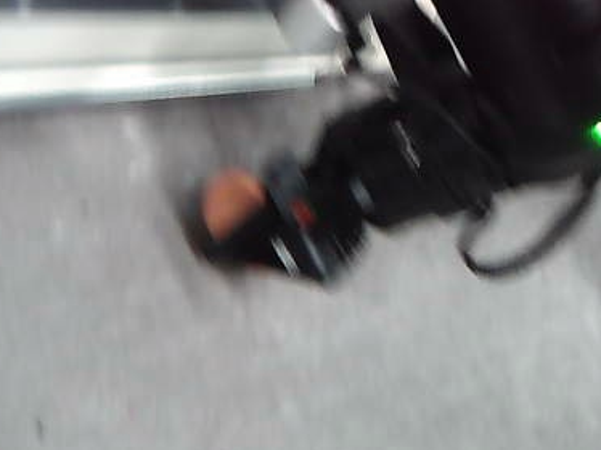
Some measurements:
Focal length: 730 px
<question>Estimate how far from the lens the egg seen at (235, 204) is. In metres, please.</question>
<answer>0.379</answer>
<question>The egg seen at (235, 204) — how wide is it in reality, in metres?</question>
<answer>0.039</answer>
